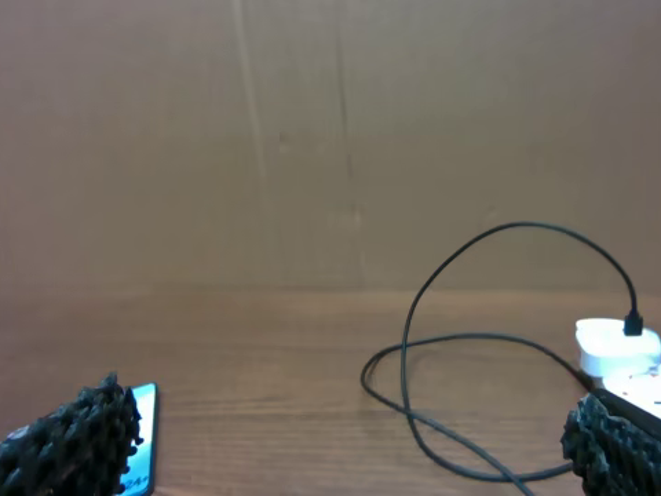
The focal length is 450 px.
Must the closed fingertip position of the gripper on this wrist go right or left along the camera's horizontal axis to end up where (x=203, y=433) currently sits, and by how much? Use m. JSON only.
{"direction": "left", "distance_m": 0.129}

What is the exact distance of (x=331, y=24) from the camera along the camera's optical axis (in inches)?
22.64

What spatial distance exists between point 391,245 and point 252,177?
0.766ft

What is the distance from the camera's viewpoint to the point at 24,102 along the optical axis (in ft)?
2.515

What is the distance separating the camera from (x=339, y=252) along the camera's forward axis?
685mm

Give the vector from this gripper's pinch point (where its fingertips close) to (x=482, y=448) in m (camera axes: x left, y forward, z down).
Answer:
(-0.122, 0.274, 0.135)

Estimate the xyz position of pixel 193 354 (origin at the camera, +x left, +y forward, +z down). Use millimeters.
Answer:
(172, 580, 135)

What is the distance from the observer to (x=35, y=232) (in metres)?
0.863

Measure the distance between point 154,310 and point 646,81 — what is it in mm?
741

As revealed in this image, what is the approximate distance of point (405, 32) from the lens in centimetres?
55.1

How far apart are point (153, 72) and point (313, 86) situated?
9.80 inches

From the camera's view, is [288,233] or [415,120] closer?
[415,120]

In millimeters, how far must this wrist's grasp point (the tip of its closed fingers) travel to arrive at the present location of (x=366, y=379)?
403

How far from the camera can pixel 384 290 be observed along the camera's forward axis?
2.214 ft

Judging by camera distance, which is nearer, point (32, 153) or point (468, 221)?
point (468, 221)

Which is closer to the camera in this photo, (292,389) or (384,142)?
(292,389)

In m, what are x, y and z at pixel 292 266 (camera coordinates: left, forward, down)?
(0.058, 0.718, 0.029)

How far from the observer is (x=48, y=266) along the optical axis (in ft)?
2.900

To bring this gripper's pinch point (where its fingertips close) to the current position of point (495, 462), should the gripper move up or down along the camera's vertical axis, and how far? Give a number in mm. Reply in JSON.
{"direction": "down", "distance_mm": 139}

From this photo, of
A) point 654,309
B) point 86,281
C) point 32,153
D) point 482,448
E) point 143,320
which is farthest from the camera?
point 86,281

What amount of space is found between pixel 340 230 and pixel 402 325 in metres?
0.178

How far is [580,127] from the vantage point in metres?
0.524

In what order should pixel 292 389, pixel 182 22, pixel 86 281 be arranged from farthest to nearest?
pixel 86 281
pixel 182 22
pixel 292 389

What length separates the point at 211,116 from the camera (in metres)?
0.671

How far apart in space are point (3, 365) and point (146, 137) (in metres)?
0.374

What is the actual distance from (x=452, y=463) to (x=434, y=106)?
1.373 ft

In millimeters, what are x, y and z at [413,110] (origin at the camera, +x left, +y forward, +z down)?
(-110, 580, -180)
